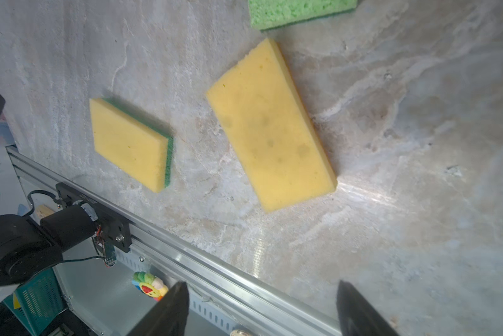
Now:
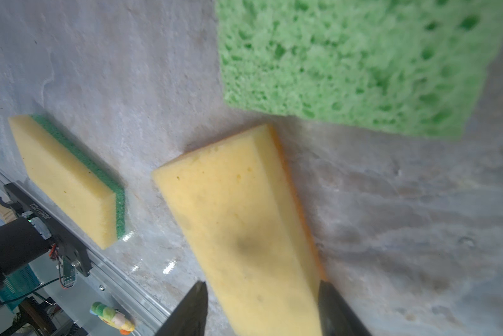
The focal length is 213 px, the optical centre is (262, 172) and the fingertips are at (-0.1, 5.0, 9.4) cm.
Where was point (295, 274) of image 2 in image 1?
[300, 123]
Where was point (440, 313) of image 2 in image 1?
[389, 134]
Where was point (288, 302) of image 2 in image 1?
[298, 151]
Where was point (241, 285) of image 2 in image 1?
[266, 155]
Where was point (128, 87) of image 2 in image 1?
[184, 51]
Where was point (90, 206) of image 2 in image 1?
[150, 148]
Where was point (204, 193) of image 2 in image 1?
[240, 89]
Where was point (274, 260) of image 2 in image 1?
[286, 119]
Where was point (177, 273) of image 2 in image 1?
[213, 203]
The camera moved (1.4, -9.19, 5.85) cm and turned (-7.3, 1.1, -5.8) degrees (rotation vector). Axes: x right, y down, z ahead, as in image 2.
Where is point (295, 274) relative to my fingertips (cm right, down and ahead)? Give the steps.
Same point in image 1: (300, 123)
Lens distortion: small
With the camera's turn undone = (300, 123) rotated by (7.3, -1.1, 5.8) degrees = (303, 98)
Shift in y = 98 - 274 = -176 px
Pixels from centre = 98 - 172 = -74 px
Depth = (focal length * move down - pixels from centre * move ahead) / shift = (213 * (-9.19) - (-74) * 5.85) / (-176) = (-1957.47 - (-432.9)) / (-176) = -1524.57 / (-176) = 8.7 cm
Right of the camera ~ 1.4 cm
Down from the camera ~ 3.9 cm
From the fingertips = (right, down, depth) - fingertips = (1.4, 3.9, 8.7) - (-0.1, 5.0, 9.4) = (1.5, -1.1, -0.7) cm
Would closing now pinch that exact spot? maybe
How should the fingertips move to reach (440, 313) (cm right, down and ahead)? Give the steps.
Same point in image 1: (389, 134)
Lens distortion: small
With the camera's turn undone = (389, 134) rotated by (7.3, -1.1, 5.8) degrees = (392, 119)
Shift in y = 119 - 313 = -194 px
Pixels from centre = 119 - 172 = -53 px
Depth = (focal length * move down - pixels from centre * move ahead) / shift = (213 * (-9.19) - (-53) * 5.85) / (-194) = (-1957.47 - (-310.05)) / (-194) = -1647.42 / (-194) = 8.5 cm
Right of the camera ~ 7.2 cm
Down from the camera ~ 5.3 cm
From the fingertips = (right, down, depth) - fingertips = (7.2, 5.3, 8.5) - (-0.1, 5.0, 9.4) = (7.3, 0.3, -0.9) cm
Would closing now pinch that exact spot? no
